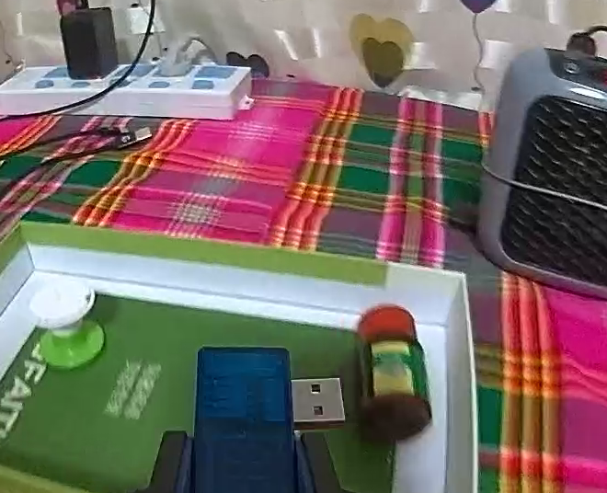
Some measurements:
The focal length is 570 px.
How much extra depth does pixel column 279, row 124 have over pixel column 438, row 410?
Options: 40.8 centimeters | 71.2 centimeters | 124.0 centimeters | 23.4 centimeters
23.4 centimeters
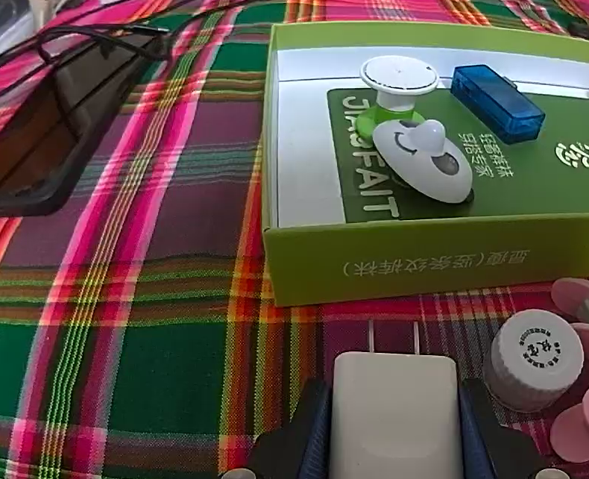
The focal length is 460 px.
How much extra depth does pixel column 162, row 182 have over pixel column 341, row 230?
Options: 5.0 centimeters | 7.3 centimeters
7.3 centimeters
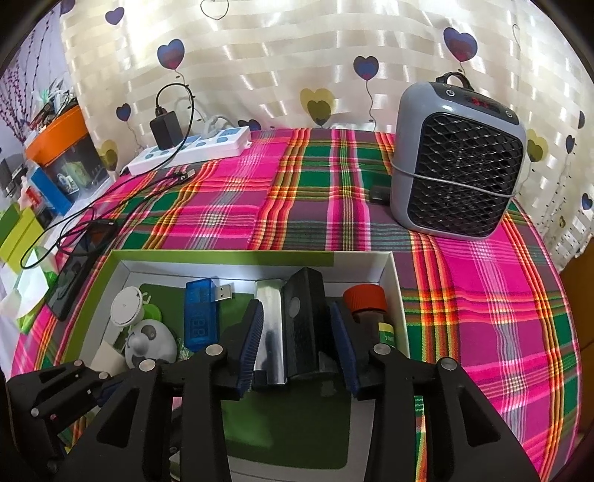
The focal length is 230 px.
How much extra depth does pixel column 338, row 213 have over pixel column 152, row 333?
Options: 2.8 centimeters | 7.9 centimeters | 13.4 centimeters | 4.7 centimeters
7.9 centimeters
